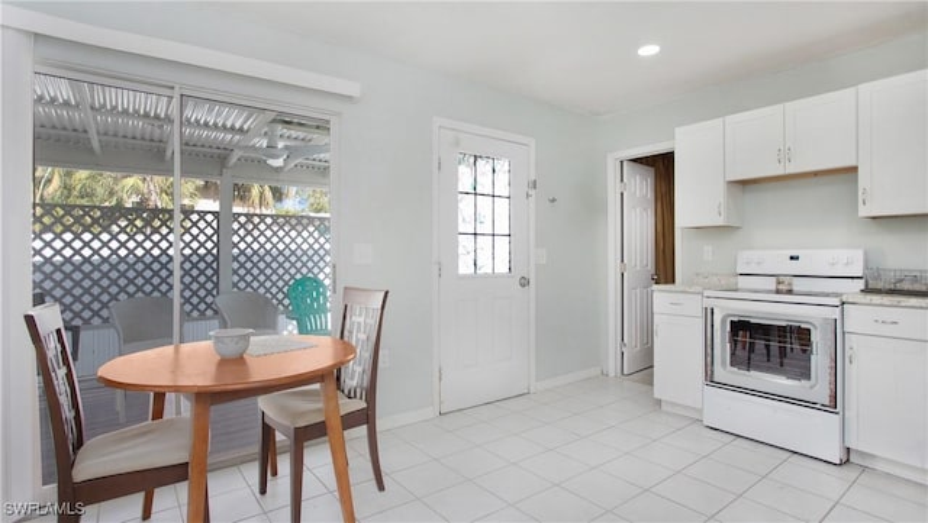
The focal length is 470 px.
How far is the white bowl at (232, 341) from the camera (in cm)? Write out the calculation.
Edges: (210, 333), (254, 333)
Physical size ≈ 17.5 cm
Apparent size = 254 - 210 = 44 px
Depth = focal length × physical size / apparent size = 470 × 17.5 / 44 = 186.9 cm
